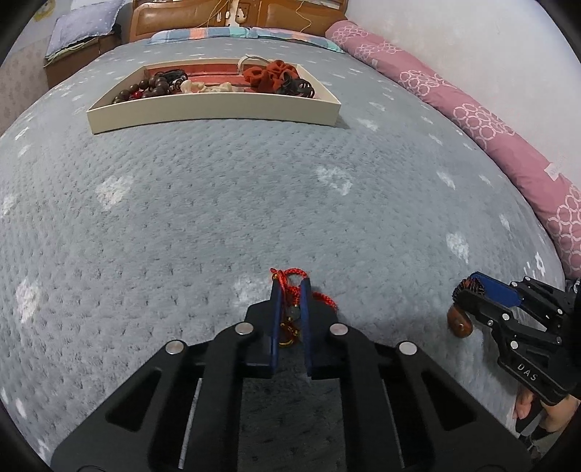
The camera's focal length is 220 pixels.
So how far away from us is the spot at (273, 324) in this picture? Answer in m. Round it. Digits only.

0.08

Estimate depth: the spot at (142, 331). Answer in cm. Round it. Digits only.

9

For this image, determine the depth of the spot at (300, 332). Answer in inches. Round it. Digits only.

4

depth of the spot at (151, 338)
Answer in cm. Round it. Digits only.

9

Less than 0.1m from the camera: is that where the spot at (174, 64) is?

no

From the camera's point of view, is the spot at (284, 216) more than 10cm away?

yes

